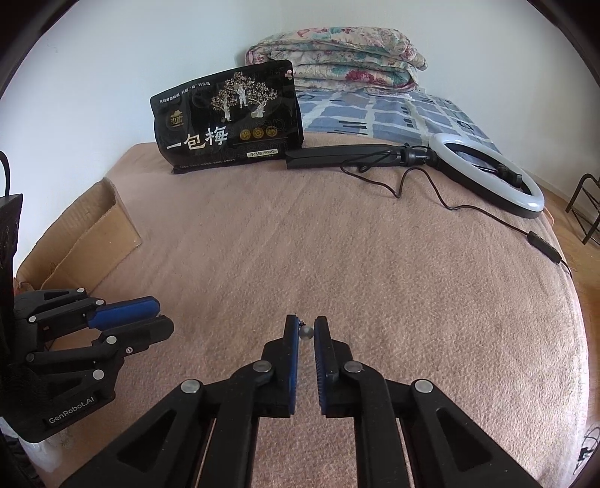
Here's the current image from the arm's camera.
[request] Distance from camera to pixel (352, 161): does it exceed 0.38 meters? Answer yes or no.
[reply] no
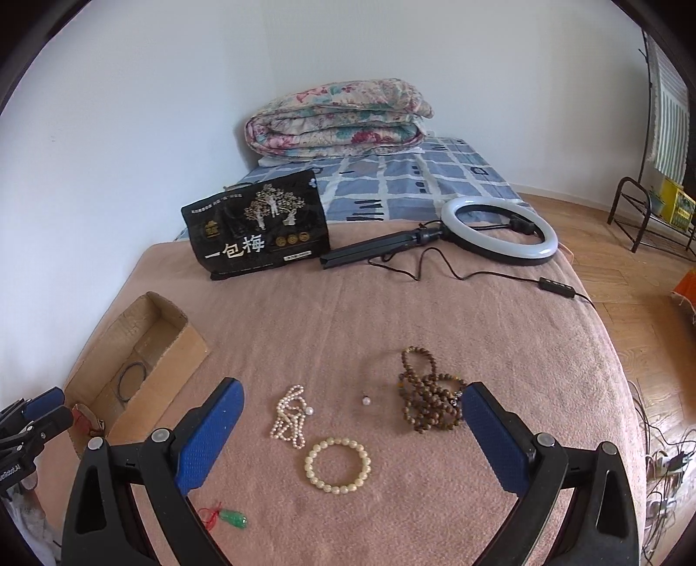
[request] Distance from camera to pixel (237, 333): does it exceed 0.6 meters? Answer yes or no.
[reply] no
